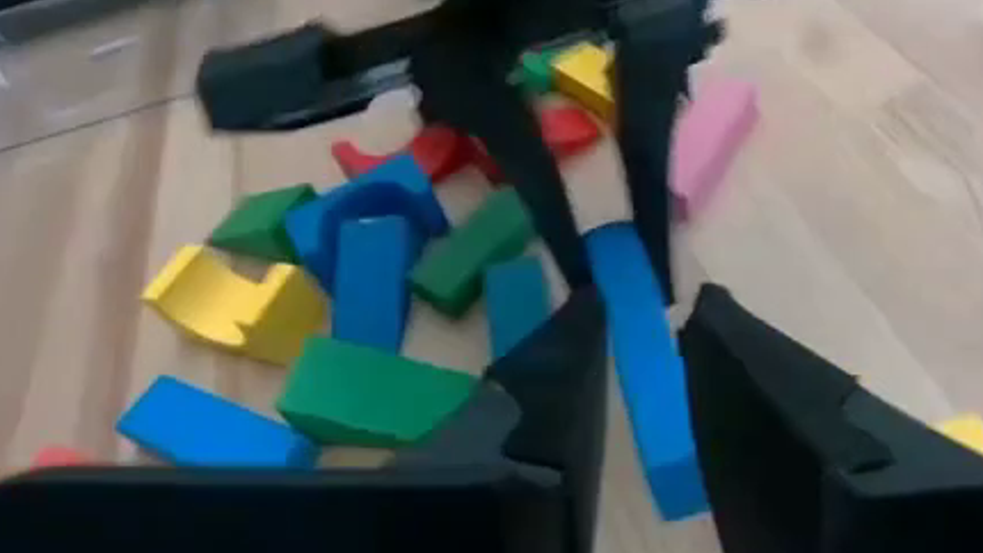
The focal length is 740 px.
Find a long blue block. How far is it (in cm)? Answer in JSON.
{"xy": [648, 357], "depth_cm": 17.1}
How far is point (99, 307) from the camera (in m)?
0.338
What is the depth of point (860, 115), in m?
0.333
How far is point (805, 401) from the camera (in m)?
0.071
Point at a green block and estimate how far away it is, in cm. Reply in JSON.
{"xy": [366, 398], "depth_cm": 25.9}
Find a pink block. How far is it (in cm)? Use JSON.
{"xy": [718, 117], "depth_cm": 33.0}
